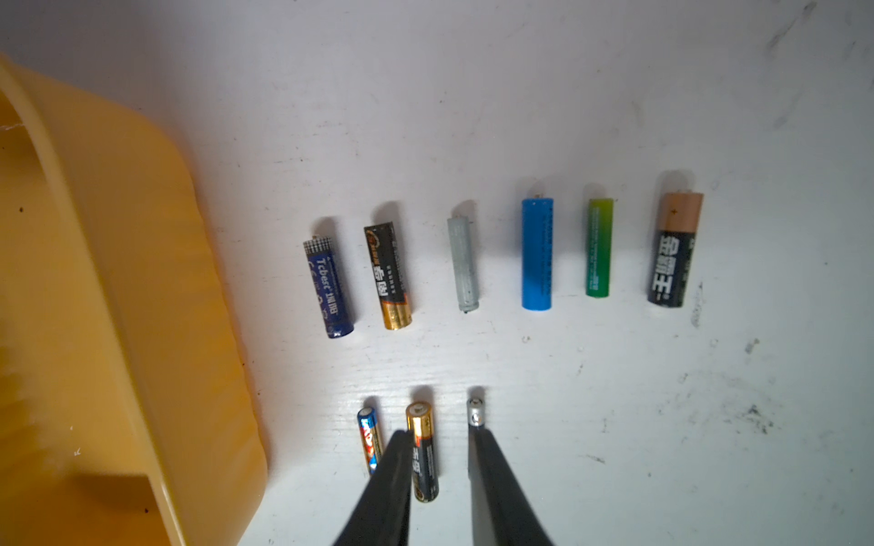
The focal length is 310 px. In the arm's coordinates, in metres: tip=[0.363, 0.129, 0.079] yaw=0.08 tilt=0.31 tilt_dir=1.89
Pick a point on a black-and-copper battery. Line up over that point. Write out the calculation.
Black-and-copper battery: at (380, 234)
Where the gripper would land: (448, 352)
Offset right in the image: about -0.031 m
Offset up in the image: about 0.059 m
Image right, in the arm's axes = (cos(yaw), sin(yaw)) = (cos(0.08), sin(0.08)) = (0.997, 0.080)
Image up, in the arm's axes = (-sin(yaw), cos(yaw)) = (-0.080, 0.997)
Move = offset right * image right + offset up * image up = -0.031 * (0.997, 0.080) + 0.059 * (-0.080, 0.997) = (-0.036, 0.056) m
Goal = tip + move = (0.363, 0.129) + (-0.036, 0.056) = (0.327, 0.185) m
Length of the move = sqrt((-0.036)^2 + 0.056^2) = 0.067 m
Lined up already (within 0.02 m)? 0.067 >= 0.02, so no
